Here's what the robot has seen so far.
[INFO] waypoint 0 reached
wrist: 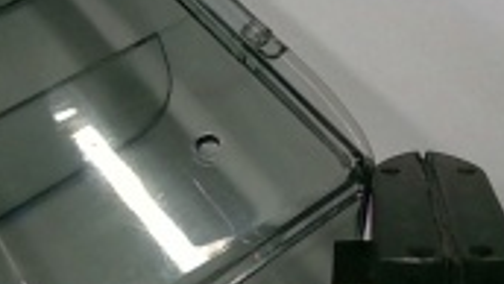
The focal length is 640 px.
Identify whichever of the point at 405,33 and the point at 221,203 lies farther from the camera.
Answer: the point at 405,33
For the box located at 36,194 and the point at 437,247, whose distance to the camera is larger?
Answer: the box located at 36,194
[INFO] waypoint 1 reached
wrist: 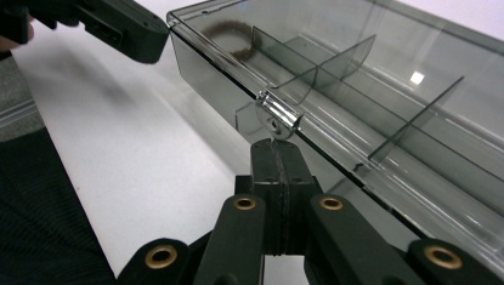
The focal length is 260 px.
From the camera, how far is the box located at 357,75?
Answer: 19.0 cm
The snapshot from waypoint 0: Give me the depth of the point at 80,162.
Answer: 14.0 cm
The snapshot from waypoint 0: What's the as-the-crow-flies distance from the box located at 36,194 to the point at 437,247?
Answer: 8.6 cm
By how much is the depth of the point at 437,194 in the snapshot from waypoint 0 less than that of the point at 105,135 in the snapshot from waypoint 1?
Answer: 7.3 cm
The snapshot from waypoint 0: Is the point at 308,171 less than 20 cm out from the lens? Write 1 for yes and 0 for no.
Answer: 1
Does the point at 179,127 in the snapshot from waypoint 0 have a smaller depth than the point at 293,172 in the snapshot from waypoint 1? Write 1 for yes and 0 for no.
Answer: 0
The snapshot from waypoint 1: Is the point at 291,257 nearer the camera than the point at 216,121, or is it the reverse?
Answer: the point at 291,257
